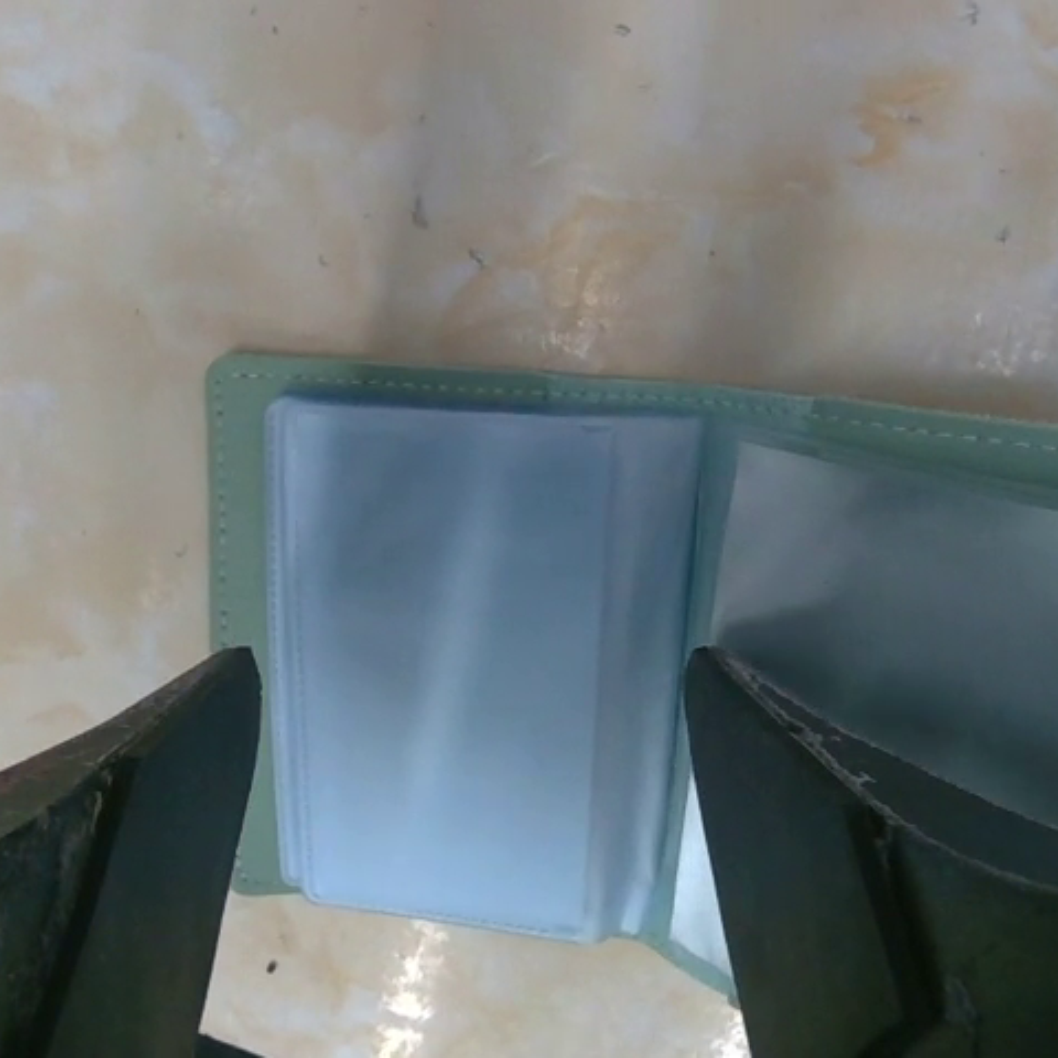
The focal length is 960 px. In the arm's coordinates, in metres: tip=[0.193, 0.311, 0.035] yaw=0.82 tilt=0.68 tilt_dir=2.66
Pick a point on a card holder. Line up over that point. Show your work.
Card holder: at (1012, 585)
Going straight down, the gripper lands at: (481, 651)
Gap right in the picture ≈ 0.073 m
Gap up in the picture ≈ 0.020 m
Picture right, in the arm's axes = (cos(yaw), sin(yaw)) = (cos(0.82), sin(0.82)) = (0.682, 0.731)
Picture up, in the arm's axes = (-sin(yaw), cos(yaw)) = (-0.731, 0.682)
Move = gap right × picture right + gap up × picture up = 0.073 × (0.682, 0.731) + 0.020 × (-0.731, 0.682) = (0.035, 0.067) m
Goal = tip + move = (0.193, 0.311) + (0.035, 0.067) = (0.228, 0.378) m
Distance to move = √(0.035² + 0.067²) = 0.076 m
Already lined up (within 0.02 m)? 0.076 ≥ 0.02, so no
